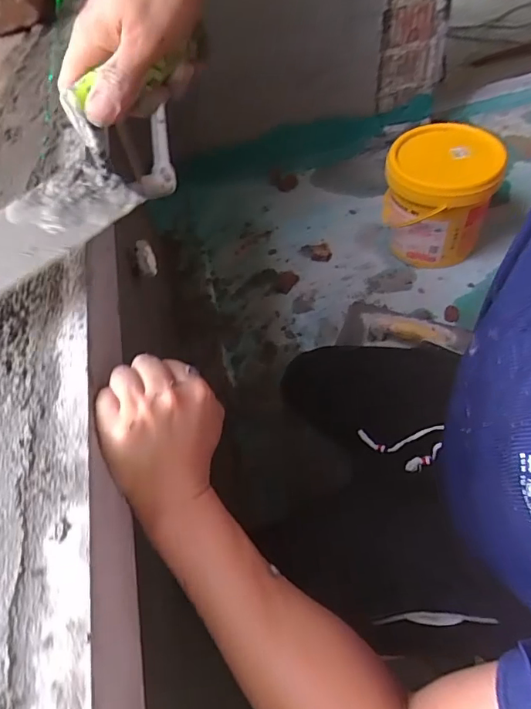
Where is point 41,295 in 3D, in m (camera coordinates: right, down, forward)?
(-0.179, -0.047, 0.389)

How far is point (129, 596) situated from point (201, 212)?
119.3 cm

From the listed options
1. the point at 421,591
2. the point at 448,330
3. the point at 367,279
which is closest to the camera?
the point at 421,591

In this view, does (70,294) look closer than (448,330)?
Yes

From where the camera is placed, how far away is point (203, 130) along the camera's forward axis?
4.326 ft

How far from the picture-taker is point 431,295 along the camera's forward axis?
114.9 cm

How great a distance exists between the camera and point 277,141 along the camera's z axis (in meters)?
1.42

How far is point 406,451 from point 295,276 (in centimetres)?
66.7

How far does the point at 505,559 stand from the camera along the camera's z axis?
38.2cm

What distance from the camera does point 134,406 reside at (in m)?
0.32

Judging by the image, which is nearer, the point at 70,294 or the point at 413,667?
the point at 70,294

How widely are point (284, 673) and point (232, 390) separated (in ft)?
2.47

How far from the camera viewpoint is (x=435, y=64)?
1343mm

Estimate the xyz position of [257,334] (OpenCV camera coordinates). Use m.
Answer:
(-0.019, -0.046, 1.139)

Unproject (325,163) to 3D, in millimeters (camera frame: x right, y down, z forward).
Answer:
(184, -587, 1497)

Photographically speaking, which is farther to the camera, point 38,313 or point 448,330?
point 448,330

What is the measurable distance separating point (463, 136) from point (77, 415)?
1.09 meters

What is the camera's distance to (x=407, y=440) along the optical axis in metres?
0.68

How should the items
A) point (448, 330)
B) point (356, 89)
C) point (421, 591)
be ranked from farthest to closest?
point (356, 89) > point (448, 330) > point (421, 591)

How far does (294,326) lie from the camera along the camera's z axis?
3.772 feet

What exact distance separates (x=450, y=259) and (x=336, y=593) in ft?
2.86

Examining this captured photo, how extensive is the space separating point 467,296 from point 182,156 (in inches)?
32.81

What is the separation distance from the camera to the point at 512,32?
1.95m
